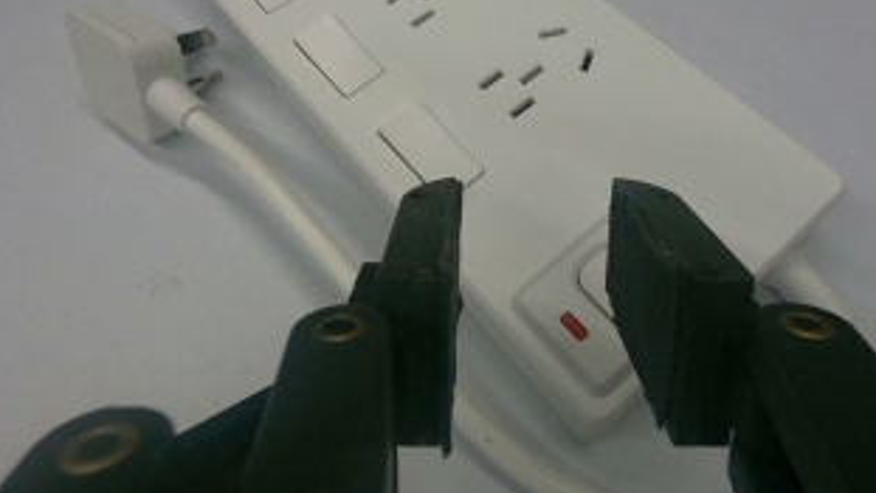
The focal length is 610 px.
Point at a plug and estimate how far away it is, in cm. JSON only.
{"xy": [128, 46], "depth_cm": 17.1}
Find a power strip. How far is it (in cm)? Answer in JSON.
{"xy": [466, 71], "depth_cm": 16.9}
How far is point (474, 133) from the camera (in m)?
0.159
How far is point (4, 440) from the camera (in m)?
0.158
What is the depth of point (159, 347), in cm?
16.6
